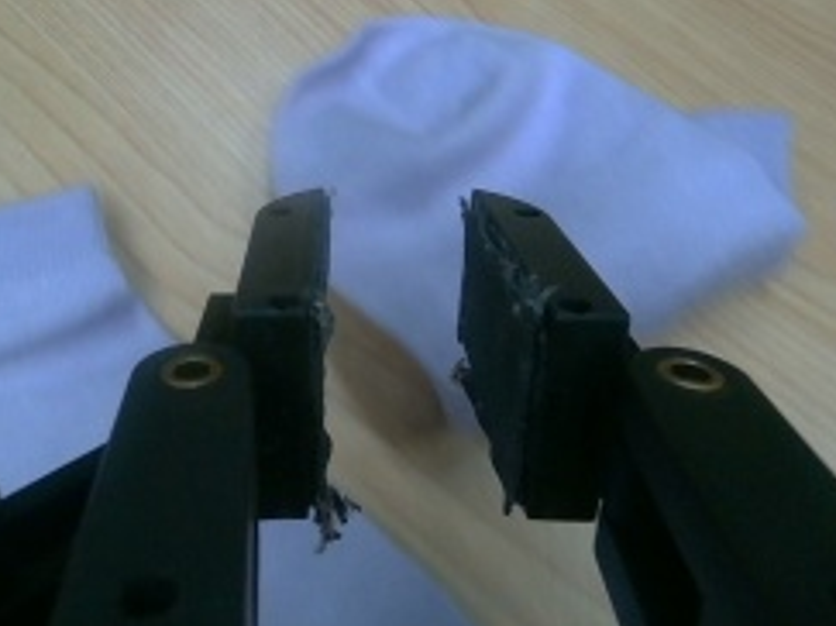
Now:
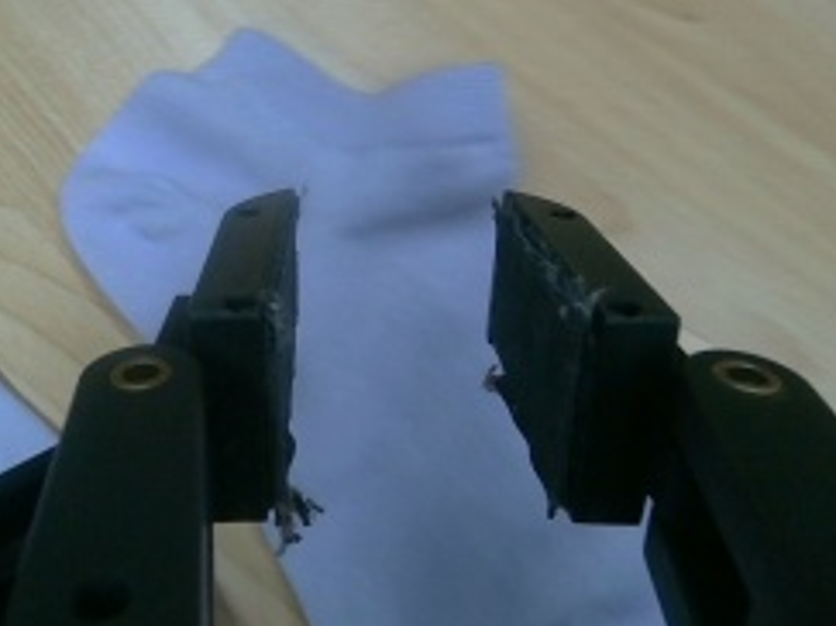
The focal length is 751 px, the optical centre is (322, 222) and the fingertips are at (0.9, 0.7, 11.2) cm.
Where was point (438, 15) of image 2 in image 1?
[668, 67]
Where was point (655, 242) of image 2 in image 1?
out of view
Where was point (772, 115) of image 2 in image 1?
out of view
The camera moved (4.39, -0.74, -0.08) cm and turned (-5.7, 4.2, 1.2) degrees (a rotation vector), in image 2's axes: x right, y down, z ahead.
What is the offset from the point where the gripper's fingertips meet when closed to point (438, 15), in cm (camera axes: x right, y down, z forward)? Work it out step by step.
Same point in image 1: (668, 67)
Lens distortion: small
Corrected for the turn = (668, 67) rotated by (5.7, -4.2, -1.2) degrees = (607, -13)
Parallax in x = 607 - 438 = 169 px
Pixels from centre = 607 - 322 = 285 px
Depth = (focal length · move right - pixels from centre · move ahead) / parallax = (751 · 4.39 - 285 · (-0.08)) / 169 = (3296.89 - (-22.8)) / 169 = 3319.69 / 169 = 19.6 cm
Right of the camera = (x - centre x) · depth / focal length = (438 - 322) · 19.6 / 751 = 3.0 cm
Down from the camera = (y - centre y) · depth / focal length = (15 - 222) · 19.6 / 751 = -5.4 cm
Offset = (right, down, depth) - fingertips = (3.0, -5.4, 19.6) - (0.9, 0.7, 11.2) = (2.1, -6.1, 8.4) cm
Between the fingers? no
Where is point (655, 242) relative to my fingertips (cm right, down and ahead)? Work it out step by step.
Same point in image 1: out of view, so can't triangulate
Depth ≈ 17.6 cm
Right of the camera = (x - centre x) · depth / focal length = (655 - 322) · 17.6 / 751 = 7.8 cm
Down from the camera = (y - centre y) · depth / focal length = (242 - 222) · 17.6 / 751 = 0.5 cm
Offset = (right, down, depth) - fingertips = (7.8, 0.5, 17.6) - (0.9, 0.7, 11.2) = (6.9, -0.2, 6.4) cm
Between the fingers? no
